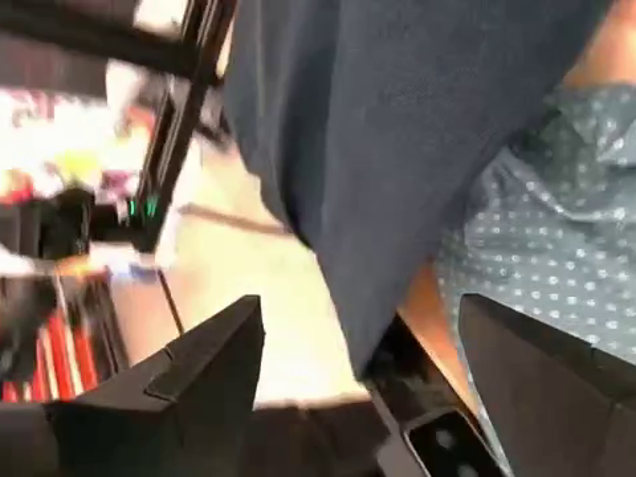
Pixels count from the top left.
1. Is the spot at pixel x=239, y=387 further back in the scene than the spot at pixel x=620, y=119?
no
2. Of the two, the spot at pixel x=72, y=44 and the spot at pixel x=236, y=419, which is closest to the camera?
spot at pixel x=236, y=419
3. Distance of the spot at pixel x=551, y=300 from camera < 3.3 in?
no
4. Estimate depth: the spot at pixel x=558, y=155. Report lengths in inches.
7.3
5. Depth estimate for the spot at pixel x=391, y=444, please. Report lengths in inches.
8.5
